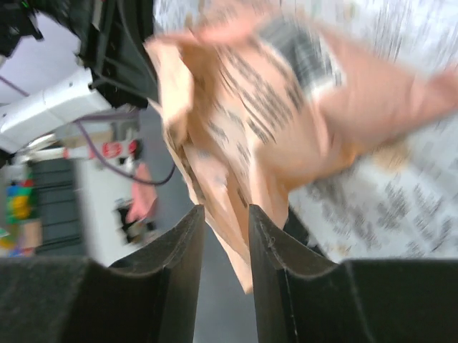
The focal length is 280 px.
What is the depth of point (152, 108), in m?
0.707
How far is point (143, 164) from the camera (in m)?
0.849
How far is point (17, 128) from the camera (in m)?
0.452
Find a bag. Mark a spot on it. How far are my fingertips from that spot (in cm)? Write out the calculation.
Where the fingertips would meet: at (226, 210), depth ≈ 14.9 cm
Bag: at (274, 101), depth ≈ 17.4 cm
Ahead = object depth - fingertip depth = 17.4 - 14.9 = 2.5 cm
Right of the fingertips ≈ 2.9 cm
Down from the fingertips ≈ -6.4 cm
Total distance = √(ahead² + right² + down²) = √(2.5² + 2.9² + (-6.4)²) = 7.5 cm
